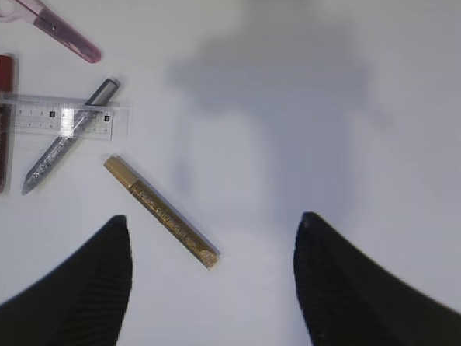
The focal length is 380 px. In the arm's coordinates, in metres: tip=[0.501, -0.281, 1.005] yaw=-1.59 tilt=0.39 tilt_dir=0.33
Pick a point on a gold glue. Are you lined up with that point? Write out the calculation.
Gold glue: at (161, 211)
Going straight down, the gripper lands at: (239, 159)
Offset right in the image ≈ -0.066 m
Offset up in the image ≈ -0.045 m
Image right, in the arm's axes = (cos(yaw), sin(yaw)) = (cos(-1.59), sin(-1.59)) = (-0.019, -1.000)
Image up, in the arm's axes = (-sin(yaw), cos(yaw)) = (1.000, -0.019)
Move = offset right × image right + offset up × image up = -0.066 × (-0.019, -1.000) + (-0.045) × (1.000, -0.019) = (-0.044, 0.067) m
Goal = tip + move = (0.501, -0.281) + (-0.044, 0.067) = (0.457, -0.214) m
Length of the move = √((-0.044)² + 0.067²) = 0.080 m
Lined up (within 0.02 m)? 0.080 ≥ 0.02, so no
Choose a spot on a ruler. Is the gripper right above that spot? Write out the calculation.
Ruler: at (39, 113)
Going straight down, the gripper lands at: (239, 159)
Offset right in the image ≈ -0.178 m
Offset up in the image ≈ 0.040 m
Image right, in the arm's axes = (cos(yaw), sin(yaw)) = (cos(-1.59), sin(-1.59)) = (-0.019, -1.000)
Image up, in the arm's axes = (-sin(yaw), cos(yaw)) = (1.000, -0.019)
Move = offset right × image right + offset up × image up = -0.178 × (-0.019, -1.000) + 0.040 × (1.000, -0.019) = (0.043, 0.177) m
Goal = tip + move = (0.501, -0.281) + (0.043, 0.177) = (0.544, -0.104) m
Length of the move = √(0.043² + 0.177²) = 0.182 m
Lined up (within 0.02 m)? 0.182 ≥ 0.02, so no
